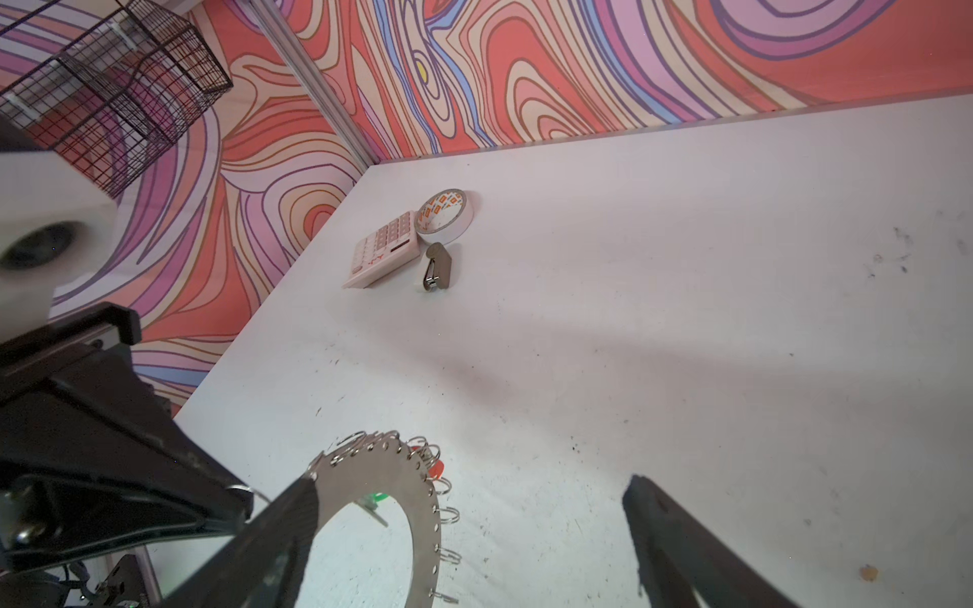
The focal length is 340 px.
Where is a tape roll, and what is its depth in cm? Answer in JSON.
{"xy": [444, 218], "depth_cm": 50.7}
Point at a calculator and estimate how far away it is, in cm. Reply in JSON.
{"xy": [386, 248], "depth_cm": 52.2}
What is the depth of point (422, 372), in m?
0.39
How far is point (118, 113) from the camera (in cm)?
49.3
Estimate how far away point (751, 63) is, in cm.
37.3
